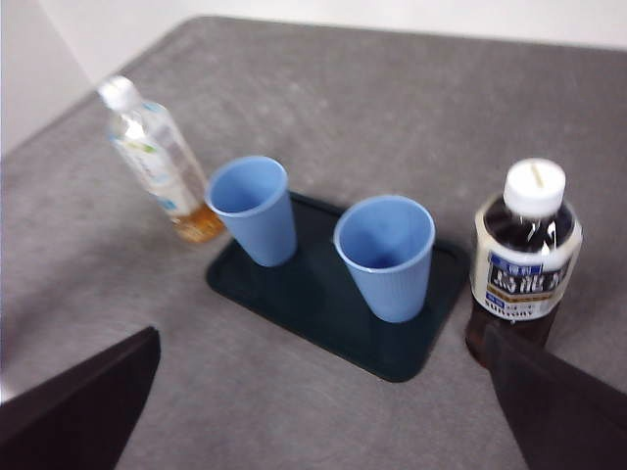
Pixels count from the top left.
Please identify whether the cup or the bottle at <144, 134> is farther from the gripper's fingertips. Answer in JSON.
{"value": "bottle"}

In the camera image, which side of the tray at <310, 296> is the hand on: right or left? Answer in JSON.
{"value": "right"}

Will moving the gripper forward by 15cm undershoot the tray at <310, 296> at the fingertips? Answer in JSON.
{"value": true}

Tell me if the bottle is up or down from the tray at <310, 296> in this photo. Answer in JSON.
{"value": "up"}

